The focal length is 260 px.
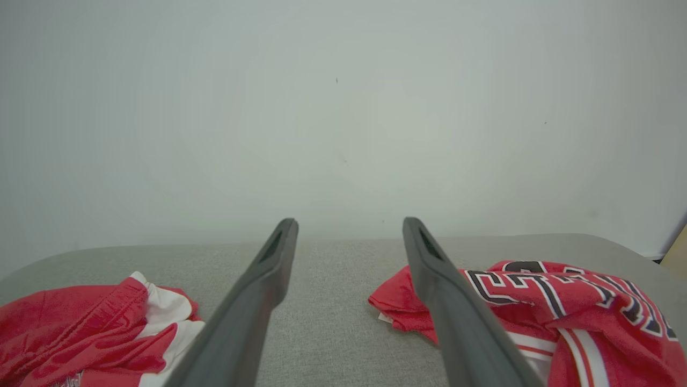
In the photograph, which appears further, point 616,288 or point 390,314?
point 390,314

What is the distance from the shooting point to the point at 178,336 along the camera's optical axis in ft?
0.65

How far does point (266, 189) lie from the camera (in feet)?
1.64

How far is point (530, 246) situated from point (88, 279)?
633 mm

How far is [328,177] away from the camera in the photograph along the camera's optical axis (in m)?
0.52

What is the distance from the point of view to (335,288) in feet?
0.97

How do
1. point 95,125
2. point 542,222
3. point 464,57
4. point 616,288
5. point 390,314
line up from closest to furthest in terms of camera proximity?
point 616,288 → point 390,314 → point 95,125 → point 464,57 → point 542,222

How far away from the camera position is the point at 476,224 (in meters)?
0.63

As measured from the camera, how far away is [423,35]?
48.0cm

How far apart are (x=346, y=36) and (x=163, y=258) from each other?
443 millimetres

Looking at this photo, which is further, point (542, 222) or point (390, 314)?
point (542, 222)

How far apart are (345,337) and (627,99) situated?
2.830ft

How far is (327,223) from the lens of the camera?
55.1 cm

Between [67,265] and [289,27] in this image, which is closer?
[67,265]

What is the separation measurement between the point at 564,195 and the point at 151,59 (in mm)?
925

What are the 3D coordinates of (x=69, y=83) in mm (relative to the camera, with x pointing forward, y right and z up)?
(368, -399, 152)

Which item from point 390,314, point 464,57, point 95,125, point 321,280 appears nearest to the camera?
point 390,314

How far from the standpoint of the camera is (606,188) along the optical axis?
2.228 feet

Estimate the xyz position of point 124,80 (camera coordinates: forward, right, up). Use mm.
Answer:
(387, -326, 160)

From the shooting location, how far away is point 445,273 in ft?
0.24

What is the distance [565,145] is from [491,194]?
219 mm

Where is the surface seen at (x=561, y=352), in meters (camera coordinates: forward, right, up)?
(0.177, 0.155, -0.116)

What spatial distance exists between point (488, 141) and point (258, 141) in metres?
0.48
